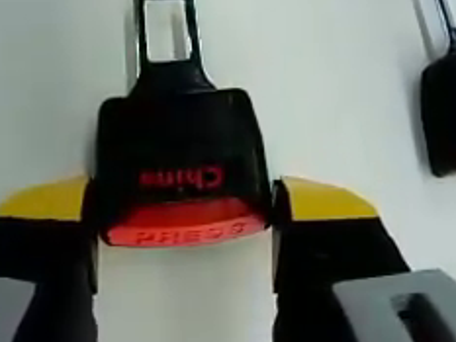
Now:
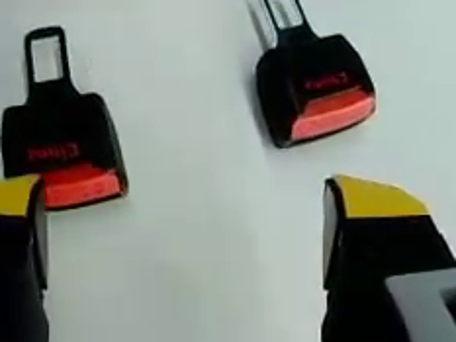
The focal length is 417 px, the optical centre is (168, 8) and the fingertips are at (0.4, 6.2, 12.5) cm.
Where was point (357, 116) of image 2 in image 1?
out of view
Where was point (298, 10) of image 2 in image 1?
out of view
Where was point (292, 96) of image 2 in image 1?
out of view
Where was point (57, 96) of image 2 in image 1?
[183, 88]
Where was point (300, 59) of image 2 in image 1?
out of view
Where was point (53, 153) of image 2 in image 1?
[184, 178]
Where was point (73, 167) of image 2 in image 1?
[210, 199]
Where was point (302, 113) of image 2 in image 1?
out of view
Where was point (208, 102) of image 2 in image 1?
[364, 107]
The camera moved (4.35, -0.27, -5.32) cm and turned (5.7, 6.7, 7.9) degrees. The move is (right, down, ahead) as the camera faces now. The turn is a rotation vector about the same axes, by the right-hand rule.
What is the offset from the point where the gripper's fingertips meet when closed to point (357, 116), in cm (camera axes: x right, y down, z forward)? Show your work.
Same point in image 1: out of view, so can't triangulate
Estimated depth ≈ 17.6 cm
Right of the camera ≈ 8.8 cm
Down from the camera ≈ 5.1 cm
From the fingertips = (right, down, depth) - fingertips = (8.8, 5.1, 17.6) - (0.4, 6.2, 12.5) = (8.4, -1.1, 5.1) cm
Between the fingers? no
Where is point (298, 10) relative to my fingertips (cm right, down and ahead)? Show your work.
Same point in image 1: out of view, so can't triangulate
Estimated depth ≈ 22.2 cm
Right of the camera ≈ 7.2 cm
Down from the camera ≈ 0.1 cm
From the fingertips = (right, down, depth) - fingertips = (7.2, 0.1, 22.2) - (0.4, 6.2, 12.5) = (6.8, -6.1, 9.7) cm
Between the fingers? no
